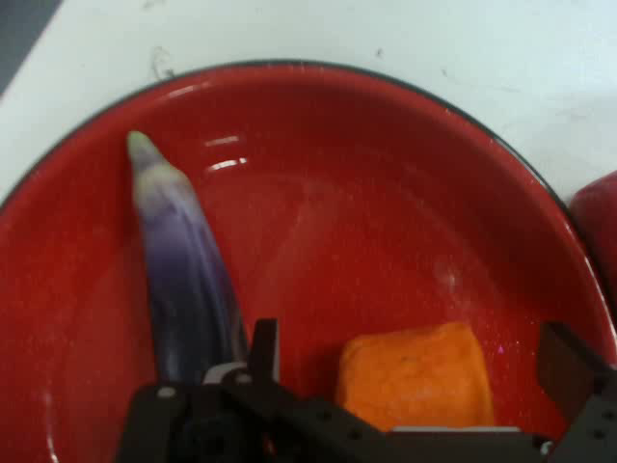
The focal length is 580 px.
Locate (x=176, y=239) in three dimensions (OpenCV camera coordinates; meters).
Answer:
(-0.049, 0.003, 0.216)

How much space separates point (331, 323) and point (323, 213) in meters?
0.05

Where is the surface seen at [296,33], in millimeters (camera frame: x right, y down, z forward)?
(-6, -91, 269)

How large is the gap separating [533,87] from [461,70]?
1.27 inches

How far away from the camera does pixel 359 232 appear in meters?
0.25

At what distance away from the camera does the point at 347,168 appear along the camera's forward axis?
0.25 m

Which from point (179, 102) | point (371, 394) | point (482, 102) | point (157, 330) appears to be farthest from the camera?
point (482, 102)

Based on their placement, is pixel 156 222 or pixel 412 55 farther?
pixel 412 55

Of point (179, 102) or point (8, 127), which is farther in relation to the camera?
point (8, 127)

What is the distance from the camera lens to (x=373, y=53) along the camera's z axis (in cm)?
26.5

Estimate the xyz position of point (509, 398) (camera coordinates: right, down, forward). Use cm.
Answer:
(7.8, 6.6, 23.0)

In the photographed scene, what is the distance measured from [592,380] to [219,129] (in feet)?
0.56

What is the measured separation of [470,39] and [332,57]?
0.06m

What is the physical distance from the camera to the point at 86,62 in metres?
0.27

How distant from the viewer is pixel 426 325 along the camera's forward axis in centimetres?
23.8

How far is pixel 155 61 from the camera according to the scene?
27.0 cm

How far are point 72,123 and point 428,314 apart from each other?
0.18 meters

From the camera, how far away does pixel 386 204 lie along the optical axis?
0.813 ft

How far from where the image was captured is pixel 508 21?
0.873 ft

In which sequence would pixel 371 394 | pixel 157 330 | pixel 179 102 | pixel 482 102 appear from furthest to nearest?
pixel 482 102, pixel 179 102, pixel 157 330, pixel 371 394

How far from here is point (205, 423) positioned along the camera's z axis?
12.0cm

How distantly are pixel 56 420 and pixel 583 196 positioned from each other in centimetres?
22.0
